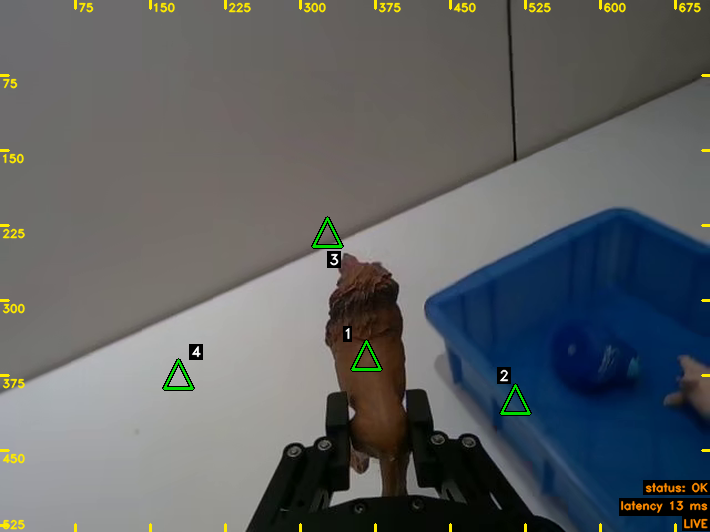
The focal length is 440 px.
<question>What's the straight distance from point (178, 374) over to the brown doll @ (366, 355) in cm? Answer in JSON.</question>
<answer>{"value_cm": 27.5}</answer>
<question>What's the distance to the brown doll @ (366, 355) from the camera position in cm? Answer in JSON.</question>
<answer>{"value_cm": 16.8}</answer>
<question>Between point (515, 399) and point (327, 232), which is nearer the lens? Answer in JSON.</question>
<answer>{"value": "point (515, 399)"}</answer>
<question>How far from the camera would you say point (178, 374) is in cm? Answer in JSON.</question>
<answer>{"value_cm": 38.2}</answer>
